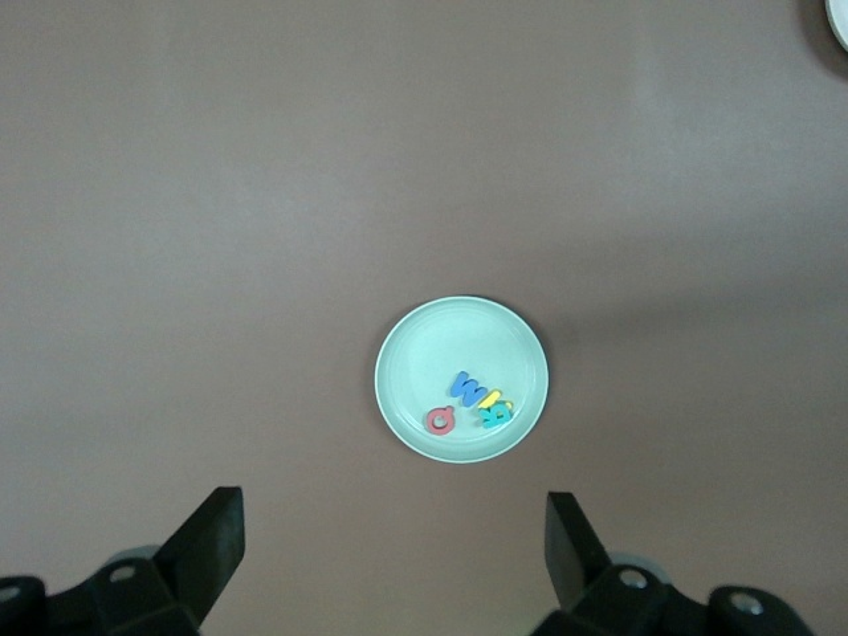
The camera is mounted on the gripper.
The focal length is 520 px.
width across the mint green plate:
19.9 cm
